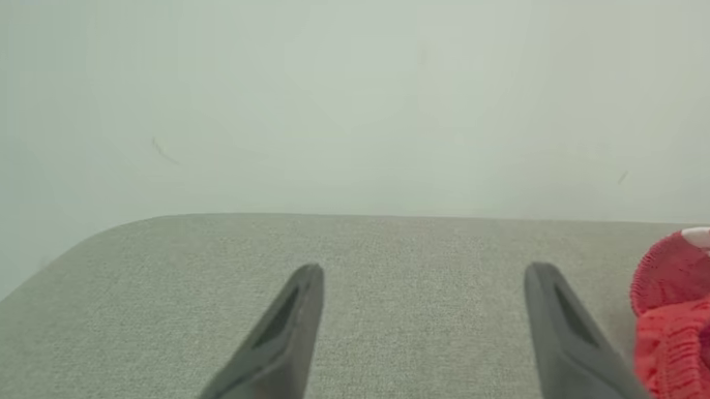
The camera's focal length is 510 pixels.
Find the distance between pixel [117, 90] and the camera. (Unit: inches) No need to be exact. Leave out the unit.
26

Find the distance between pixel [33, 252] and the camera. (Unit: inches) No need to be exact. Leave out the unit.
30

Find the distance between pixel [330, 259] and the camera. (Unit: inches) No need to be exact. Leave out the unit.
16

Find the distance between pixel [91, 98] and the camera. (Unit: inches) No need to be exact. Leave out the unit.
26

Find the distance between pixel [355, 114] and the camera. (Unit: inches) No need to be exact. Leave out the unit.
25

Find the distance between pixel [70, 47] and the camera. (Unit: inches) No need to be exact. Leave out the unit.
26

